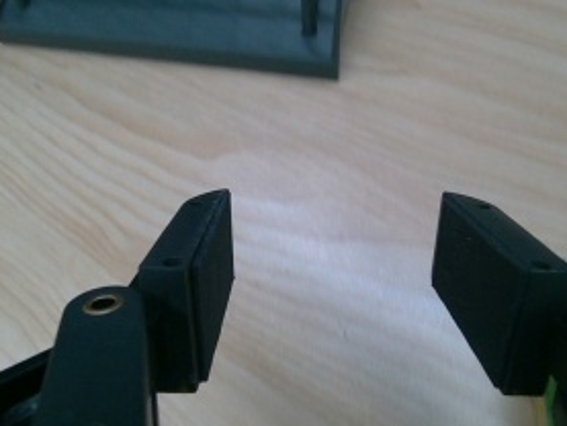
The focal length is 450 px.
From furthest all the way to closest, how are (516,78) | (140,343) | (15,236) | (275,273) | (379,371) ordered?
(516,78), (15,236), (275,273), (379,371), (140,343)

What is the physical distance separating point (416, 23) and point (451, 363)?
0.21 meters

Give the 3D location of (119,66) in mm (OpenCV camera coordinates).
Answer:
(-100, -90, 275)

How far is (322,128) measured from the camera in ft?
0.76

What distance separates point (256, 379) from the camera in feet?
0.55

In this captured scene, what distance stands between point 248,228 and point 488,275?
13.2cm

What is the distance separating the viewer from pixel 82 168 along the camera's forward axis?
0.762 feet

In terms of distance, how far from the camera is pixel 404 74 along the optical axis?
0.817ft

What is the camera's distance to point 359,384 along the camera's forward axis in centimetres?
16.3

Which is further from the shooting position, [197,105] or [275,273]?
[197,105]

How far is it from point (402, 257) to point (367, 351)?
43mm

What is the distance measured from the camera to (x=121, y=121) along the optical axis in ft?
0.82

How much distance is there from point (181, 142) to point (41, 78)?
0.372 feet

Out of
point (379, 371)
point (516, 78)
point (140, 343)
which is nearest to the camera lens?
point (140, 343)

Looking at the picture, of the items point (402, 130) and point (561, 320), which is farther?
point (402, 130)

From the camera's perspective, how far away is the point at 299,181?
215 millimetres

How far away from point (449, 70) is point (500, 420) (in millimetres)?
182

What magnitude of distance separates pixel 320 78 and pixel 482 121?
3.56 inches

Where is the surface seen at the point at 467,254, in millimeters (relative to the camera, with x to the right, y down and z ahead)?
(38, 9, 90)

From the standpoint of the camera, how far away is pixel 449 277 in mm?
101

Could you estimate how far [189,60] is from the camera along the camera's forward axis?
26.7 centimetres

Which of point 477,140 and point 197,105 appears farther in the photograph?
point 197,105

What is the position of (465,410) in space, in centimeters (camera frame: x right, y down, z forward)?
(6.5, 7.0, 15.5)
